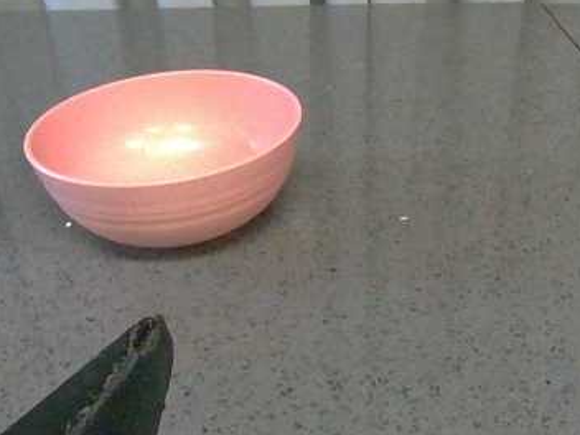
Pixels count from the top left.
- Work out how far the bowl seen at (163, 157) is from the camera's viewpoint.
- It's about 39.0 cm away.
- what's the side-to-side gap from the fingers to the bowl seen at (163, 157)
- Best guess: 12.8 cm left.
